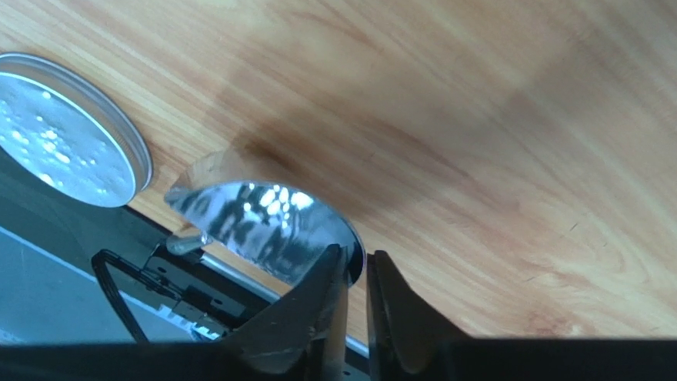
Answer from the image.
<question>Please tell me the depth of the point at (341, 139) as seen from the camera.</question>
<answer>0.193 meters</answer>
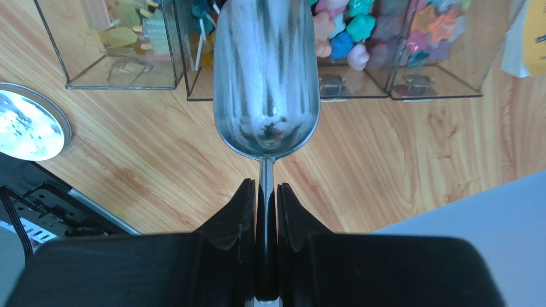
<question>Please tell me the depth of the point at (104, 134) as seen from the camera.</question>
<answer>0.300 meters</answer>
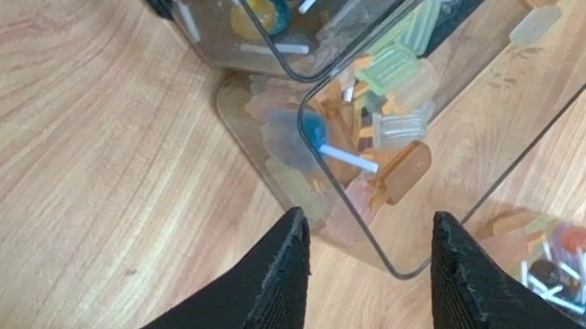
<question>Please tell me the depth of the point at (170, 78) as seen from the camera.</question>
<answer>0.262 meters</answer>
